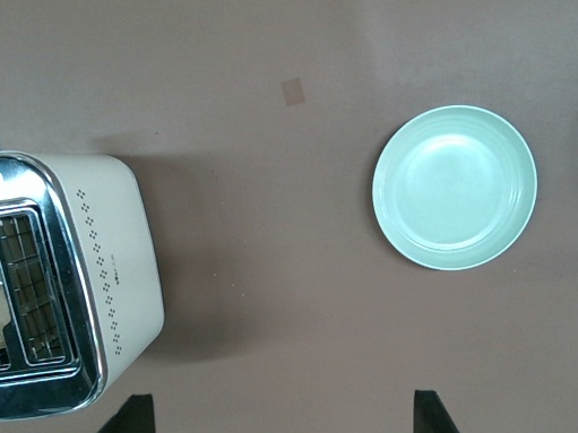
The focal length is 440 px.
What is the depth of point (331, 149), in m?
0.545
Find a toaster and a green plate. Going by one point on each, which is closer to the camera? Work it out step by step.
Toaster: pixel (55, 308), depth ~ 39.5 cm
Green plate: pixel (455, 175), depth ~ 54.3 cm
Compare the depths: 39.5 < 54.3
Closer: toaster
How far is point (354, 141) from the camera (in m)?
0.543
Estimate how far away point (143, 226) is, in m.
0.531
